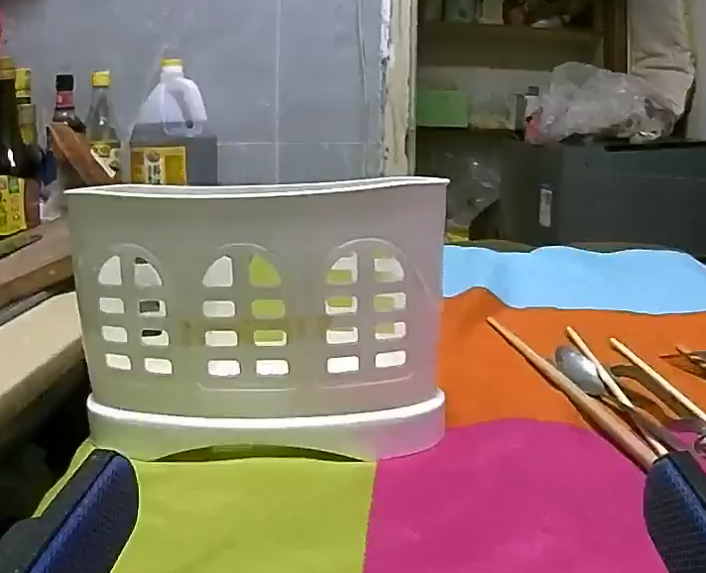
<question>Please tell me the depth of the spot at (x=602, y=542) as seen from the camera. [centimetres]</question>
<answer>Roughly 21.2 centimeters.</answer>
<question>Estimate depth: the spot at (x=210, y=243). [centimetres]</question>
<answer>Somewhere near 25.4 centimeters.</answer>
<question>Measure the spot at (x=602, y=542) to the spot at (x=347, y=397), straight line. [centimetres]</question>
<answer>About 13.0 centimeters apart.</answer>
